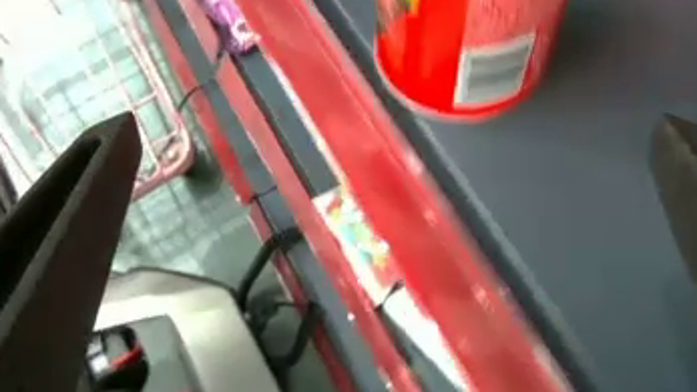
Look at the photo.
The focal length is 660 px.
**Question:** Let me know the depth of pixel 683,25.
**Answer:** Roughly 254 millimeters.

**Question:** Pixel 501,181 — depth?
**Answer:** Roughly 232 millimeters.

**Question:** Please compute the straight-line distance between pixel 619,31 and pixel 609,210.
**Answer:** Roughly 76 millimeters.

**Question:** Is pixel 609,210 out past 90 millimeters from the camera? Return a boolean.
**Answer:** True

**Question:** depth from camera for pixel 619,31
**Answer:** Roughly 254 millimeters.

